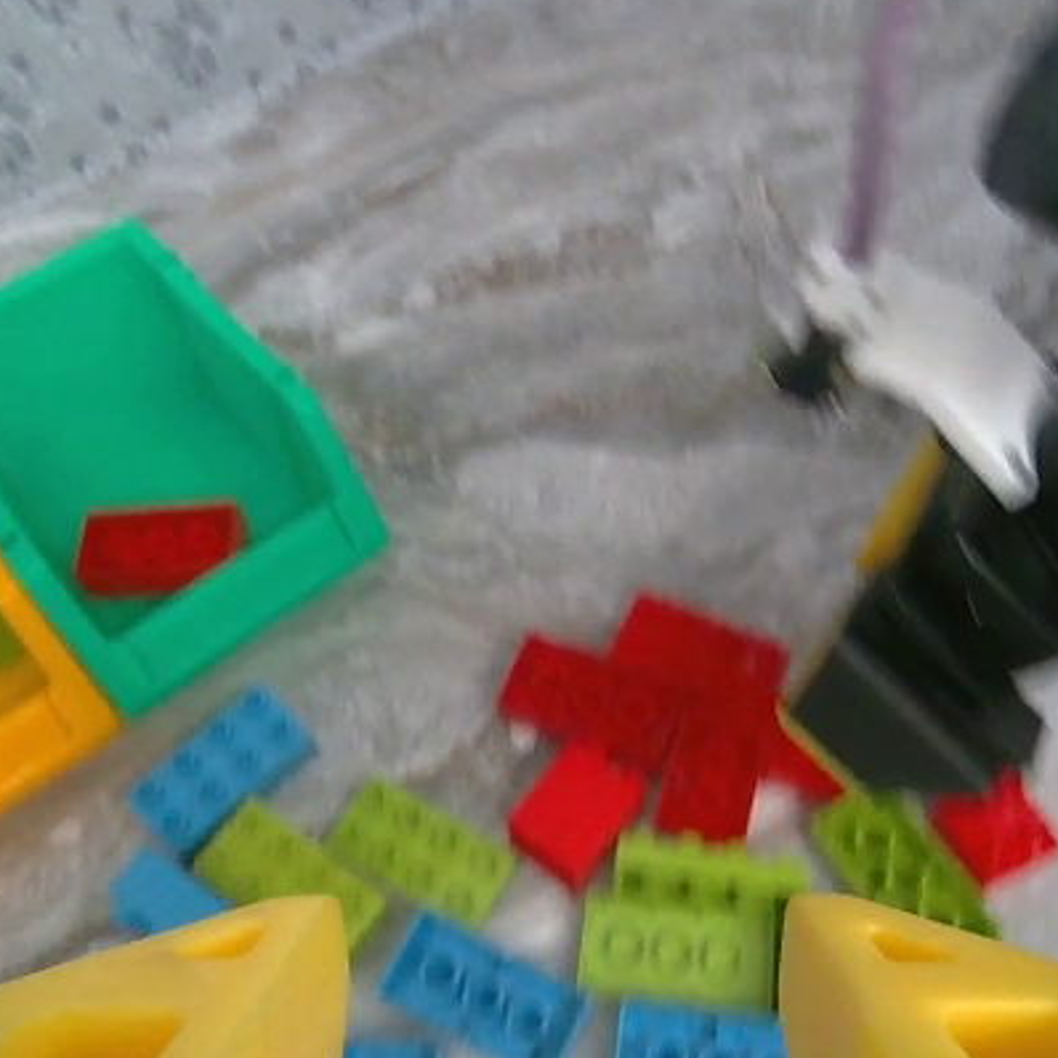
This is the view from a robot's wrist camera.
### Before I pick it up, is the blue brick at 455,982 wider than 6.9 cm?
No.

### Estimate the physical length of the blue brick at 455,982 from the picture.
About 6.2 cm.

### Is the blue brick at 455,982 nearer to the camera than the red lego at 136,551, or the other way round?
Pretty sure it's the blue brick.

